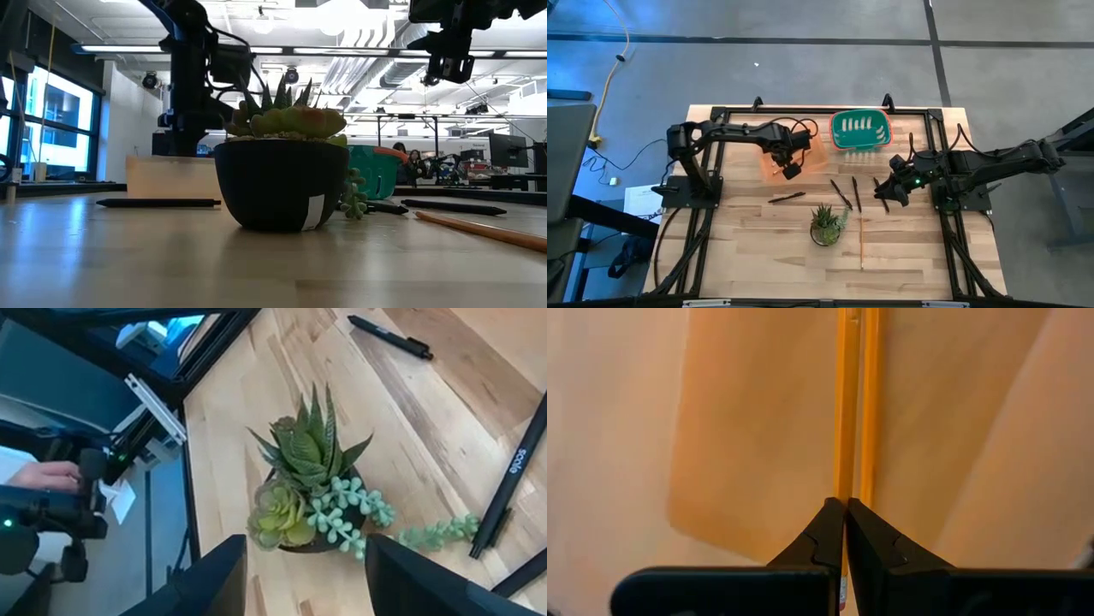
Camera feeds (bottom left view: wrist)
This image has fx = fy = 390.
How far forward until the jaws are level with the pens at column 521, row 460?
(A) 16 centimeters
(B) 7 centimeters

A

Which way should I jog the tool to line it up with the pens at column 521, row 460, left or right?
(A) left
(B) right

B

